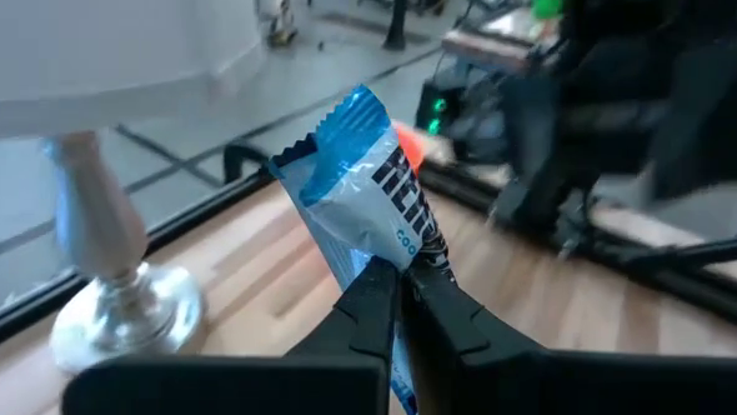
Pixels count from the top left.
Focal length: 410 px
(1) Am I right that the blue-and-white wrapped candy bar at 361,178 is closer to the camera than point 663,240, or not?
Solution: Yes.
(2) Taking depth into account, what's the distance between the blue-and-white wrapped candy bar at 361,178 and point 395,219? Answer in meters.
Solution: 0.013 meters.
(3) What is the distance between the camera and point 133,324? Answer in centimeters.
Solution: 35.1 centimeters.
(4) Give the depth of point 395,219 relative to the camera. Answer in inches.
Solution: 3.9 inches.
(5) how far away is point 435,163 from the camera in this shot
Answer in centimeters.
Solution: 72.2 centimeters.
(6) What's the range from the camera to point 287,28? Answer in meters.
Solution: 4.265 meters.
